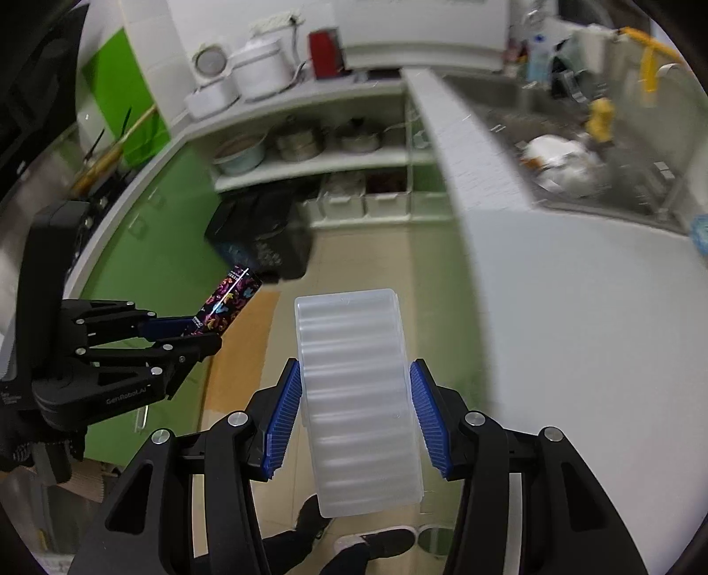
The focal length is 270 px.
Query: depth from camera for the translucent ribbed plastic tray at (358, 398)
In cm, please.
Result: 11.8 cm.
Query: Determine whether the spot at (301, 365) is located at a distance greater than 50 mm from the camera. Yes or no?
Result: Yes.
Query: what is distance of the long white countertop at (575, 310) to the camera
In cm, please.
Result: 17.4 cm.
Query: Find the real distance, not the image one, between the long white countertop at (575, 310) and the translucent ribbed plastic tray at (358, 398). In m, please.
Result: 0.194 m.
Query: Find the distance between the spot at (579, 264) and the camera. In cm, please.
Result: 19.4 cm.
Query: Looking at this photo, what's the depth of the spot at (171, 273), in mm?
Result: 864 mm.
